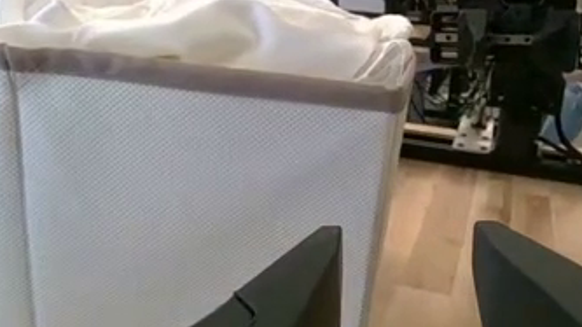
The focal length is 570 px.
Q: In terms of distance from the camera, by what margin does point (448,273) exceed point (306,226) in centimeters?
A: 26.3
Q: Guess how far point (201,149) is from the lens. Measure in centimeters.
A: 23.6
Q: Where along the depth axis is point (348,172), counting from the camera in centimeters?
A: 23.4
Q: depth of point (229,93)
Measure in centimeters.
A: 22.9
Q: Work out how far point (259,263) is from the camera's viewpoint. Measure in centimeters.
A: 24.5
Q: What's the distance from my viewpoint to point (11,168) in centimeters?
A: 24.6
